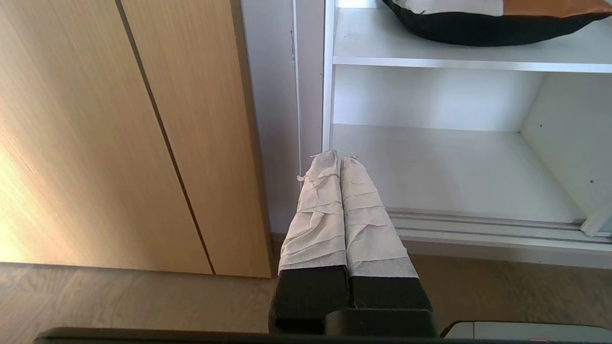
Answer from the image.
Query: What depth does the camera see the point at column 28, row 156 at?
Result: 20.2 inches.
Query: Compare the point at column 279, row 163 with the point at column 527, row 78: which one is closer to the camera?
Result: The point at column 279, row 163.
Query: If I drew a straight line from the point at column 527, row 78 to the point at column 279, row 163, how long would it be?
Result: 36.1 inches.
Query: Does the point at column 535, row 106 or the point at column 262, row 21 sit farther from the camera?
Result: The point at column 535, row 106.
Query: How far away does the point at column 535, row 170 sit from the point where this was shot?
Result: 40.4 inches.
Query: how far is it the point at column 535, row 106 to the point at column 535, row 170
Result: 9.2 inches.
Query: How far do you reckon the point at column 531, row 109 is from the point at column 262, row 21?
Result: 41.7 inches.
